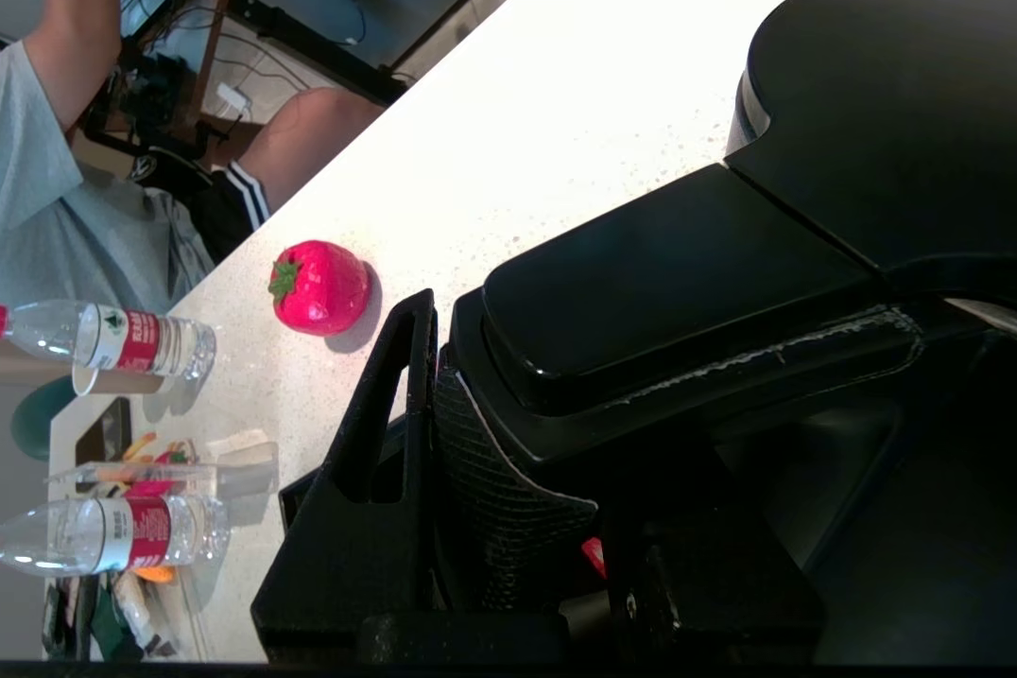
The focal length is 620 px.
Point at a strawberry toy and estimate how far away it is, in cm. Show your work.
Location: (320, 274)
Edge pixels: (271, 278), (367, 299)
Span in pixels = √((367 - 271)² + (299 - 278)²) = 98 px
True span ≈ 7.6 cm
Distance from the camera = focal length × true span / span in pixels = 620 × 7.6 / 98 = 48.1 cm
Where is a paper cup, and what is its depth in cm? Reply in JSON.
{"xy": [94, 381], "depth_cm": 65.3}
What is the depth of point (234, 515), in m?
0.594
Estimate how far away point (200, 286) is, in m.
0.707
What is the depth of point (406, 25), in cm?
170.9
